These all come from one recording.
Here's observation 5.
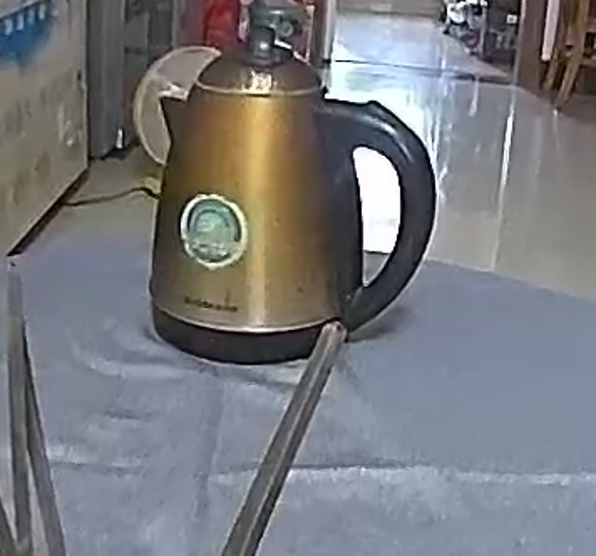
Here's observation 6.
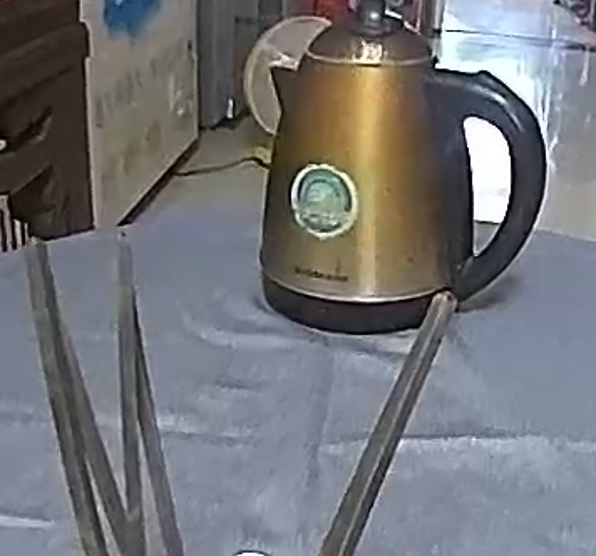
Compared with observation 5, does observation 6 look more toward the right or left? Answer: Left
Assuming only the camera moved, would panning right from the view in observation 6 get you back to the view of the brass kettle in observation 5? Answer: Yes
